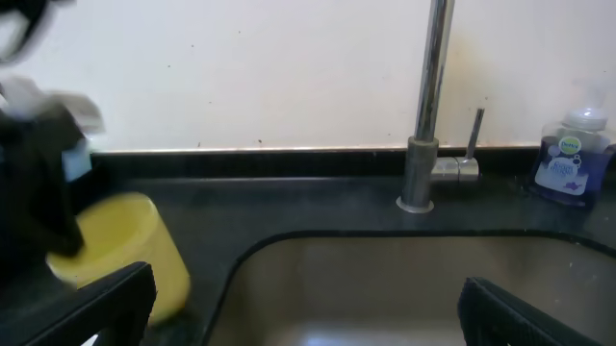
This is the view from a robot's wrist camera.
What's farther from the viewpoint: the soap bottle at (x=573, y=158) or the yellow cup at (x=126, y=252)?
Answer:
the soap bottle
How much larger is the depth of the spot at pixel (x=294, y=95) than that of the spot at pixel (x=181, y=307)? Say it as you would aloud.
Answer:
nineteen centimetres
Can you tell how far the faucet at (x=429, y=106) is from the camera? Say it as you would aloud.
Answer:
thirty-eight centimetres
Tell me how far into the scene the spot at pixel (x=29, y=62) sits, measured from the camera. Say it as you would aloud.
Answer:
forty-six centimetres
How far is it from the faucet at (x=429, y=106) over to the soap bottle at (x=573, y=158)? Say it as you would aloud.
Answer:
twenty-one centimetres
